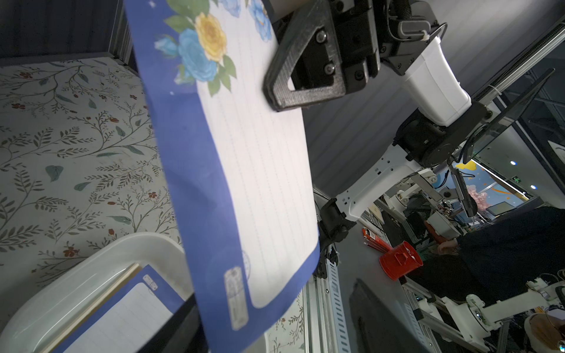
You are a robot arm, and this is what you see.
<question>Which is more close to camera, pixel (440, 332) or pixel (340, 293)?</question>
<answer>pixel (340, 293)</answer>
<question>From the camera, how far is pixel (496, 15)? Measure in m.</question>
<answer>about 0.535 m</answer>
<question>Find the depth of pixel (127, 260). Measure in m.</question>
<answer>about 0.282 m</answer>
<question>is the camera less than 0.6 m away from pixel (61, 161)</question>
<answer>yep</answer>
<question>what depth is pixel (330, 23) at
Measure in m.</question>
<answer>about 0.135 m</answer>
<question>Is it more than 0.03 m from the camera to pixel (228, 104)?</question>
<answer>yep</answer>
